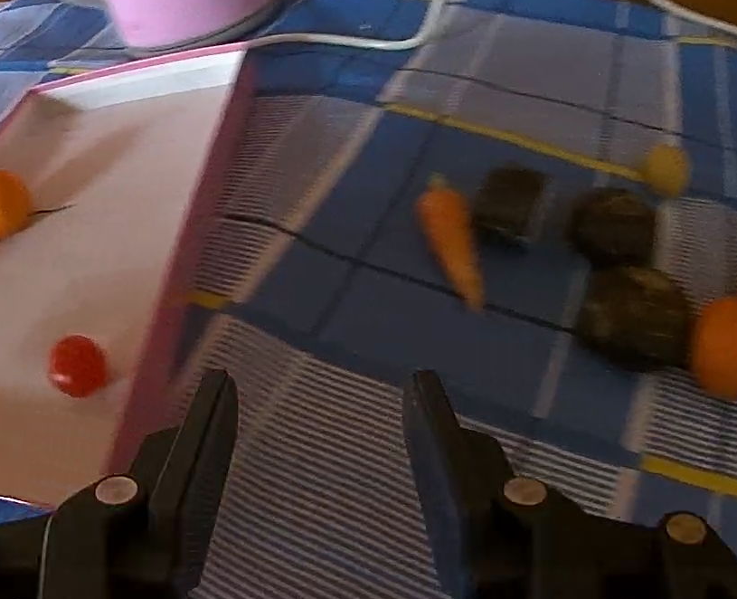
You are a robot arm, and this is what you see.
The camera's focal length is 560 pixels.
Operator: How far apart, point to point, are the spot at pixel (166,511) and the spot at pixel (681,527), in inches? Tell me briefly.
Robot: That's roughly 3.1 in.
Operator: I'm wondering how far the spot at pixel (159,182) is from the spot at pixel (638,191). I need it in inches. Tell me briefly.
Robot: I get 10.3 in.
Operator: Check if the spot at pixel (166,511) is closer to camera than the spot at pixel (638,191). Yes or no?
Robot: Yes.
